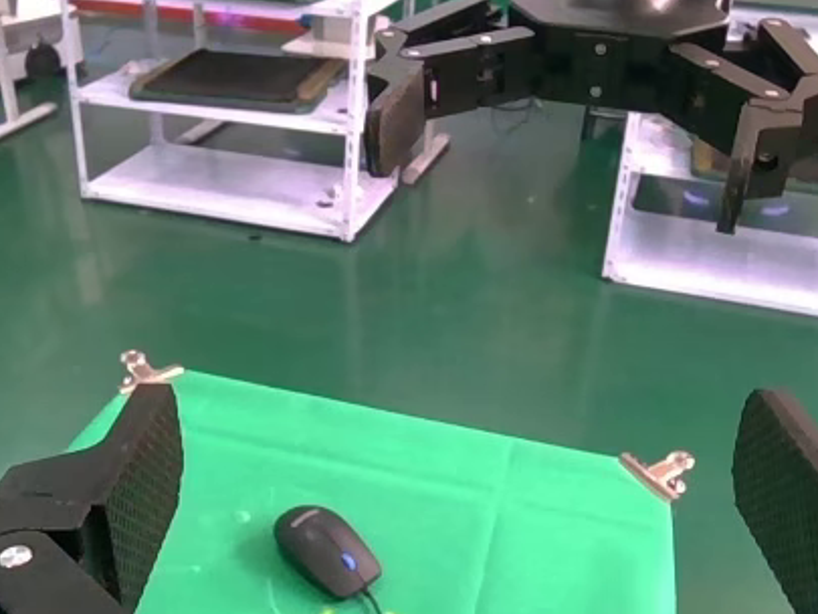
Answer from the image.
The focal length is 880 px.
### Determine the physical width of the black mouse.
Approx. 56 millimeters

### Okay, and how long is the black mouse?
Approx. 96 millimeters

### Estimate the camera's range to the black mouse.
Approx. 746 millimeters

